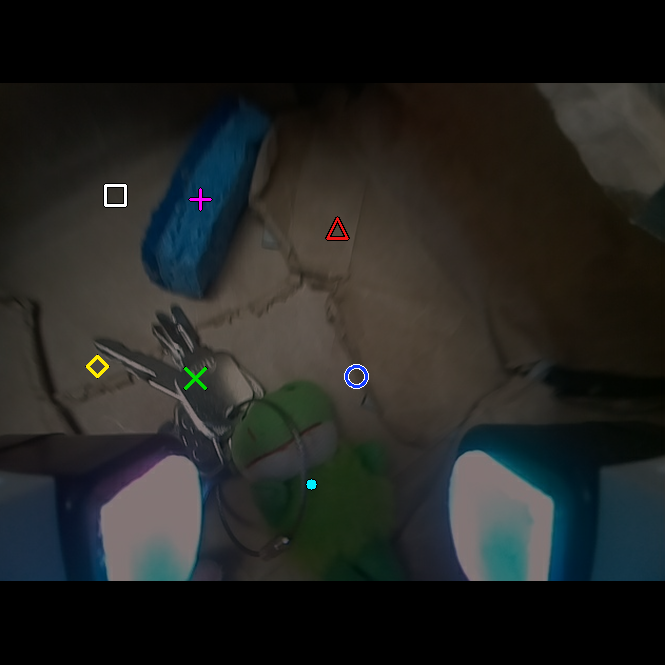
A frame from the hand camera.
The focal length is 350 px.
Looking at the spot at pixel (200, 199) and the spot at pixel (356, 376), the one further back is the spot at pixel (356, 376).
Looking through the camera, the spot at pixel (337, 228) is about 14.8 centimetres away.
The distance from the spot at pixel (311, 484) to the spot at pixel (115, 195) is 13.3 centimetres.
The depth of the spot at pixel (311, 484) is 10.4 centimetres.
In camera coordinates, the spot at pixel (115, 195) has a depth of 13.2 centimetres.
